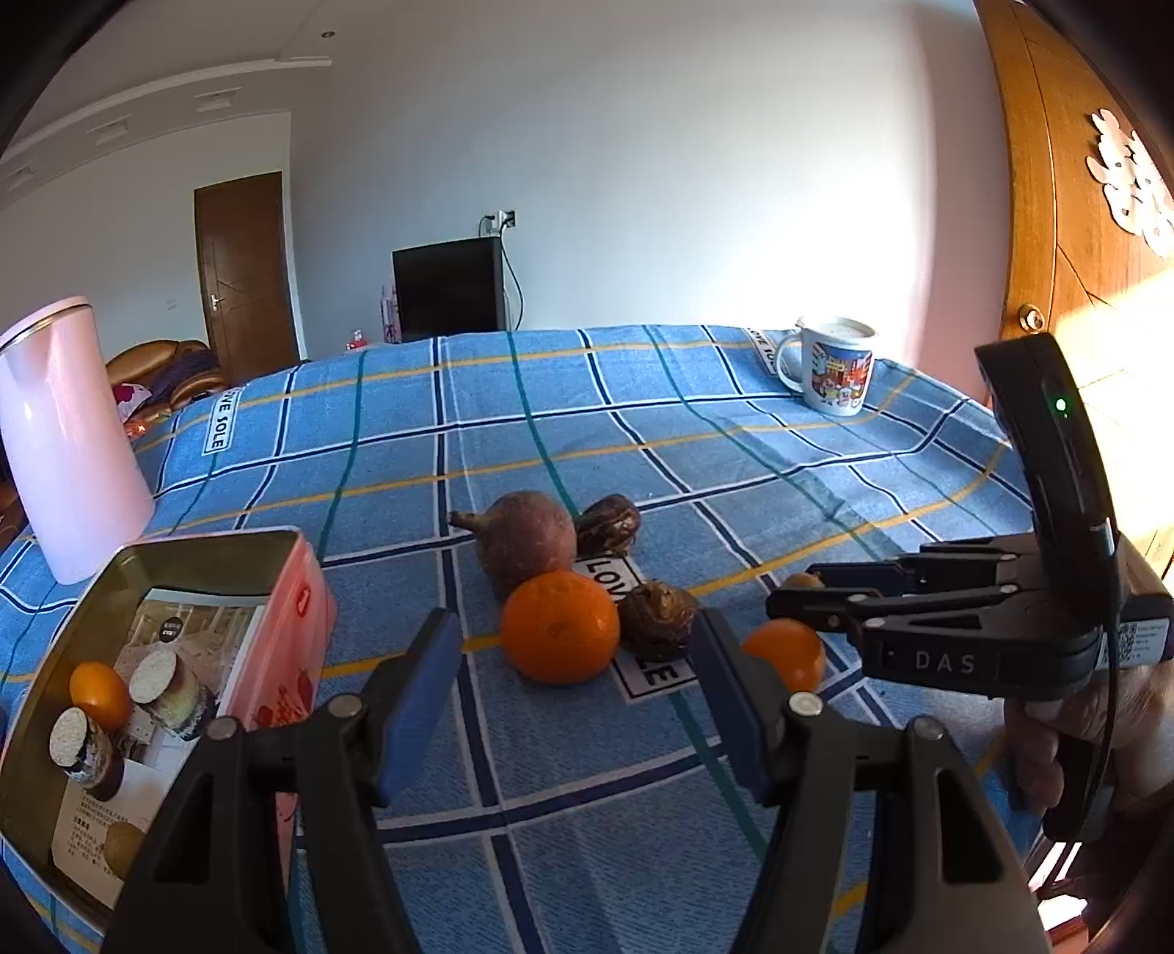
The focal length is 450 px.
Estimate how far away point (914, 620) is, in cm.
10.7
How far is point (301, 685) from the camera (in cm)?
14.5
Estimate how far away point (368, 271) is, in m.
2.35
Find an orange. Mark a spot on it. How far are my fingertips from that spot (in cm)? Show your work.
Where the fingertips would meet: pixel (573, 619), depth ~ 13.1 cm
Orange: pixel (560, 621), depth ~ 15.7 cm
Ahead = object depth - fingertip depth = 15.7 - 13.1 = 2.6 cm
Right of the fingertips ~ -0.5 cm
Down from the fingertips ~ 0.8 cm
Total distance = sqrt(ahead**2 + right**2 + down**2) = sqrt(2.6**2 + (-0.5)**2 + 0.8**2) = 2.8 cm
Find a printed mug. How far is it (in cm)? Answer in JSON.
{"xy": [837, 346], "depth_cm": 38.2}
